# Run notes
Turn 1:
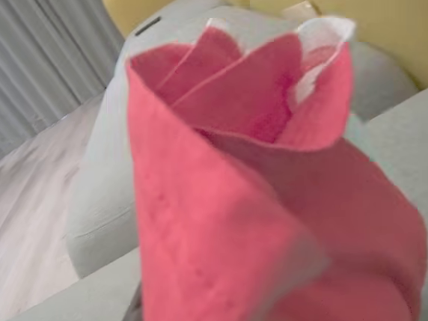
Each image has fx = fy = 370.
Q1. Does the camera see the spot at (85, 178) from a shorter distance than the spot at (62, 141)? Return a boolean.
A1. True

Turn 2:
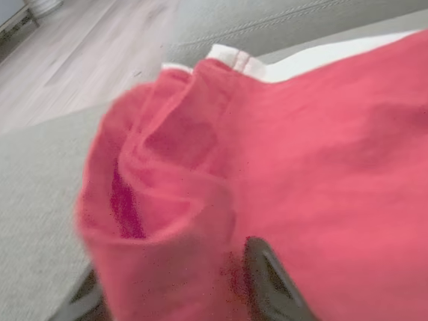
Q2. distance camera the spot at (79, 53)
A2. Relative to the camera, the spot at (79, 53) sits at a depth of 193 cm.

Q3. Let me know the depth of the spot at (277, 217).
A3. From the look of it, the spot at (277, 217) is 13 cm from the camera.

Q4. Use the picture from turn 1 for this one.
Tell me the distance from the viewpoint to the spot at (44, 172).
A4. The estimated depth of the spot at (44, 172) from the camera is 234 cm.

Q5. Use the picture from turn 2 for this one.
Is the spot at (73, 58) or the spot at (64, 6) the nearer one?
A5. Of the spot at (73, 58) and the spot at (64, 6), the lower depth value goes to the spot at (73, 58).

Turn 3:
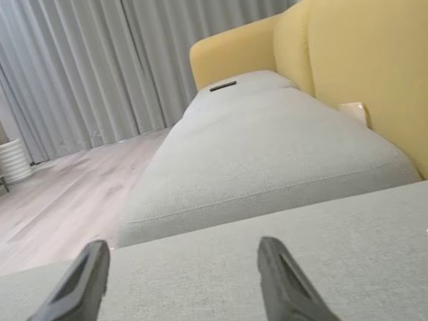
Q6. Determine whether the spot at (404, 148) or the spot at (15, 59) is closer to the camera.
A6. Of the spot at (15, 59) and the spot at (404, 148), the one nearer the lens is the spot at (404, 148).

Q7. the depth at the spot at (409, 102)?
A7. From the viewpoint of this photo, the spot at (409, 102) is 70 cm away.

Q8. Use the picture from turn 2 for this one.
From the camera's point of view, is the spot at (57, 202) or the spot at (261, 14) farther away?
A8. Of the pair the spot at (261, 14) and the spot at (57, 202), the one farther out is the spot at (261, 14).

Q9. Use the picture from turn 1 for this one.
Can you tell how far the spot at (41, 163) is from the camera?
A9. The camera sees the spot at (41, 163) at a depth of 260 cm.

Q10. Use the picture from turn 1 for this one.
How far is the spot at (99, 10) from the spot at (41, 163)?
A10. In the real scene, the spot at (99, 10) and the spot at (41, 163) are separated by 159 cm, point to point.

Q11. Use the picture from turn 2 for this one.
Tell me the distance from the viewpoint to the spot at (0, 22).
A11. Along the camera's viewing axis, the spot at (0, 22) is 252 cm out.

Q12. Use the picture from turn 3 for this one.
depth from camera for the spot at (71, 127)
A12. Measured from the camera, the spot at (71, 127) is 402 cm away.

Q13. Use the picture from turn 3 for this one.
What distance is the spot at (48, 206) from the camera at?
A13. Looking through the camera, the spot at (48, 206) is about 222 cm away.

